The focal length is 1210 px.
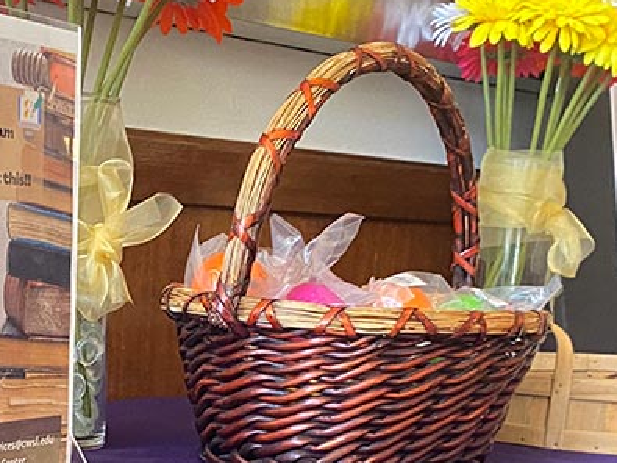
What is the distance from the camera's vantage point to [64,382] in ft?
2.11

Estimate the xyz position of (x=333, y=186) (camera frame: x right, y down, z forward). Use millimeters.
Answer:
(26, -51, 1425)

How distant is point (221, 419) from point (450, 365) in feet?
0.49

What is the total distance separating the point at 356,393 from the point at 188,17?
317 mm

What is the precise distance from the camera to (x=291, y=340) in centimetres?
73

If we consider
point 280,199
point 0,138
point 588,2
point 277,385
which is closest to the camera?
point 0,138

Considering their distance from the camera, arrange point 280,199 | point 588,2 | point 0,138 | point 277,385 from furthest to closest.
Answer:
point 280,199
point 588,2
point 277,385
point 0,138

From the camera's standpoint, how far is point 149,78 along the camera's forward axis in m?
1.23

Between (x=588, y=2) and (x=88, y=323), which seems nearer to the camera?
(x=88, y=323)

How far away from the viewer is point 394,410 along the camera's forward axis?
0.75m

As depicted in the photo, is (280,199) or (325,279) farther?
(280,199)

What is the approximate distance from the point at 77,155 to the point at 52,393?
132 millimetres

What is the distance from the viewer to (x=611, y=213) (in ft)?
5.23

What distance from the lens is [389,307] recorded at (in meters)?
0.76

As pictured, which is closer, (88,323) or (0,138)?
(0,138)

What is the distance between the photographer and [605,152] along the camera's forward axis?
5.19 ft

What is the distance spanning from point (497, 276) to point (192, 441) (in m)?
0.44

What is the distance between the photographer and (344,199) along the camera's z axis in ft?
4.74

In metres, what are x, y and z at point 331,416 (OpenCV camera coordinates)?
(0.01, 0.11, 0.75)

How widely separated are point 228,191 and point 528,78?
0.44 meters

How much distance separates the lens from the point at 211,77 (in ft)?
4.33

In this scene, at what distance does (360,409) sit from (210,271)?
14cm

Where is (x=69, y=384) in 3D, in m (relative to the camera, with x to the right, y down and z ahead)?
(-0.13, 0.08, 0.65)
